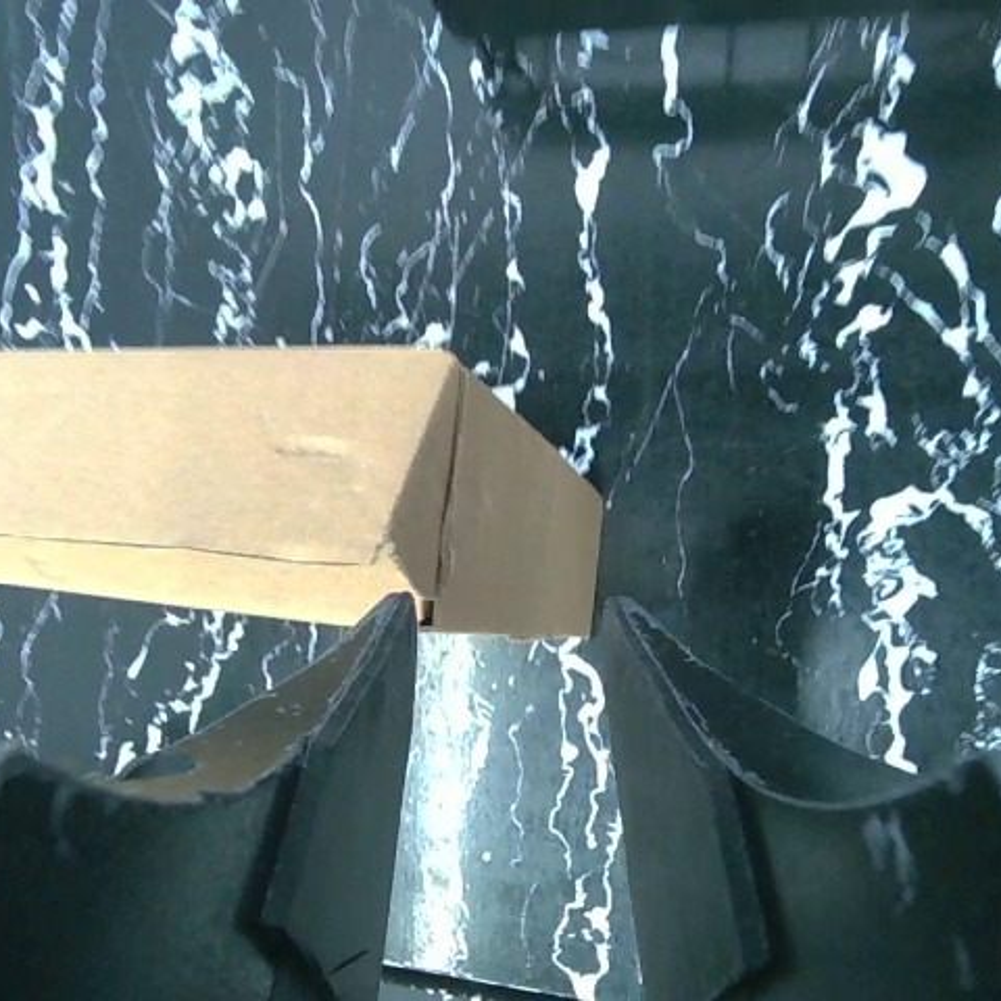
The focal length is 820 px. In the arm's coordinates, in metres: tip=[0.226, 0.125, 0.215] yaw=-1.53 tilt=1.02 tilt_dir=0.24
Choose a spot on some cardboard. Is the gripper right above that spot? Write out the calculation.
Cardboard: pixel (307, 484)
Spot straight below the gripper: (662, 612)
Offset right in the image ≈ -0.042 m
Offset up in the image ≈ 0.026 m
Image right, in the arm's axes = (cos(yaw), sin(yaw)) = (cos(-1.53), sin(-1.53)) = (0.041, -0.999)
Image up, in the arm's axes = (-sin(yaw), cos(yaw)) = (0.999, 0.041)
Move = offset right × image right + offset up × image up = -0.042 × (0.041, -0.999) + 0.026 × (0.999, 0.041) = (0.024, 0.043) m
Target = tip + move = (0.226, 0.125) + (0.024, 0.043) = (0.250, 0.168) m
Length of the move = √(0.024² + 0.043²) = 0.049 m
Lined up (within 0.02 m)? 0.049 ≥ 0.02, so no
